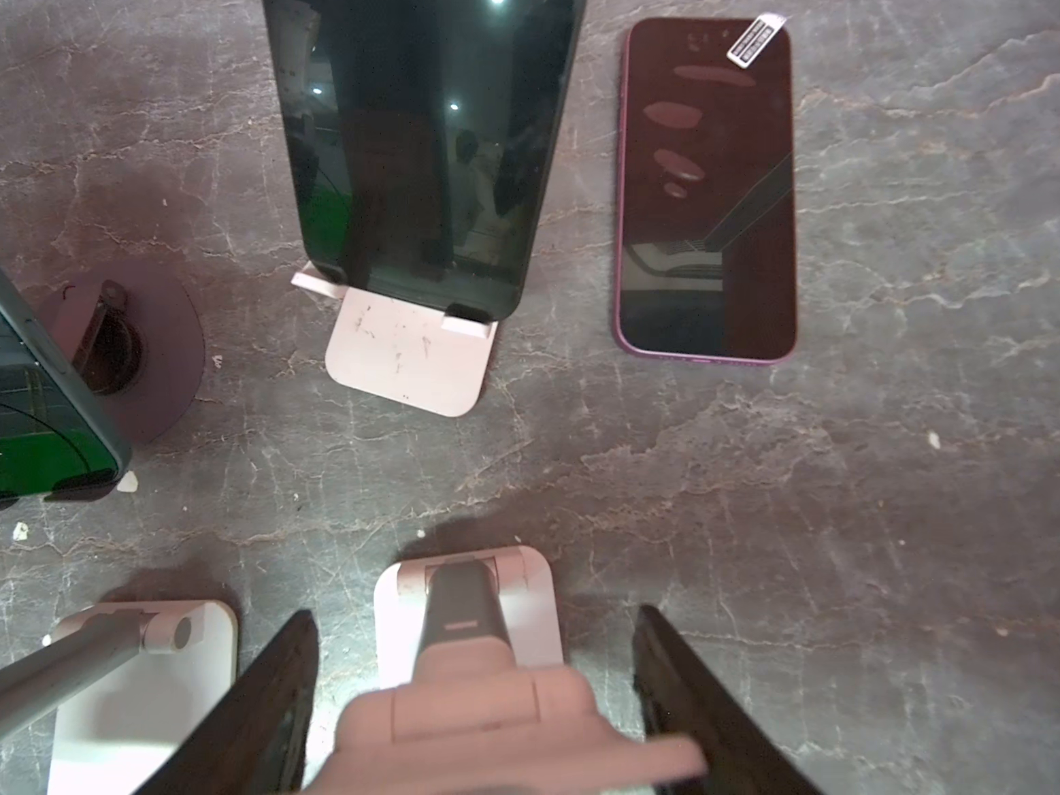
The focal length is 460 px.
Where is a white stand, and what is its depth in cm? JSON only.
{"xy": [408, 354], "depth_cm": 19.1}
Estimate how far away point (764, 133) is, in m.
0.198
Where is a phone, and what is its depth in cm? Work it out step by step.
Location: (707, 206)
Opposite edges: (705, 361), (708, 19)
Span in pixels = √((708 - 705)² + (361 - 19)²) = 342 px
Actual span ≈ 14.9 cm
Distance from the camera = focal length · actual span / span in pixels = 460 · 14.9 / 342 = 20.0 cm
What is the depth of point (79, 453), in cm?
15.3
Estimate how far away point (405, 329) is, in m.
0.192
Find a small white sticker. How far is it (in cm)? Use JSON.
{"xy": [767, 24], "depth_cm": 20.6}
